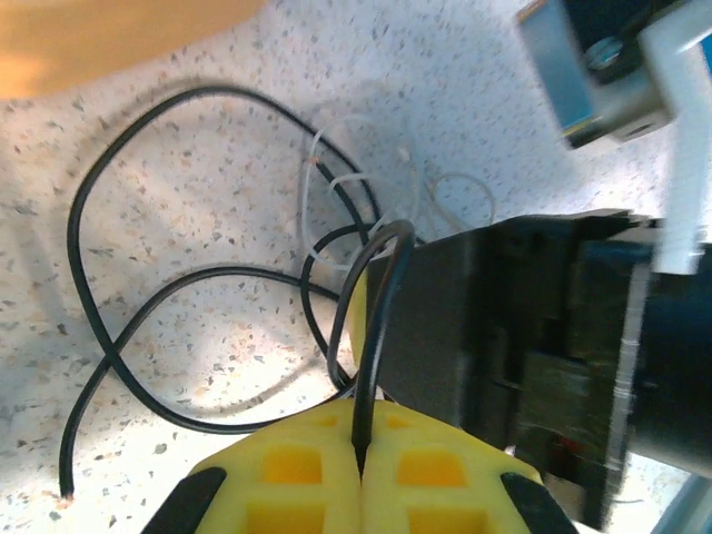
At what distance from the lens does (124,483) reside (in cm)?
13.2

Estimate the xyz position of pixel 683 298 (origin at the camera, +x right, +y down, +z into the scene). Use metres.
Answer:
(0.070, 0.007, 0.092)

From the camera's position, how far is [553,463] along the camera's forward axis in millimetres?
89

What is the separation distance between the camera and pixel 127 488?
5.21 inches

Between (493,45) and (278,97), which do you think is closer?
(278,97)

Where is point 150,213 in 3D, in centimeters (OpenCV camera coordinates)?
(-7.0, -1.8, 14.7)

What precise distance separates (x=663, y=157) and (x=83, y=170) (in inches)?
15.50

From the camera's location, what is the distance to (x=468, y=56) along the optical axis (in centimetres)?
24.1

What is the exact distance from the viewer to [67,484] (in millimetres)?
124

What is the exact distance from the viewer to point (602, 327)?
7.8 cm

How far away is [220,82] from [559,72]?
0.122 metres

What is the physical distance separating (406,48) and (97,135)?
150 mm

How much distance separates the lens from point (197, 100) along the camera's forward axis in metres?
0.160

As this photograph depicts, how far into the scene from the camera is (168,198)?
0.494 ft

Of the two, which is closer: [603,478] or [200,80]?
[603,478]

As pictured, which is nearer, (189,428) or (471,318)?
(471,318)

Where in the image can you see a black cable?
[373,334]

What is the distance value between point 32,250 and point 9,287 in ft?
0.040
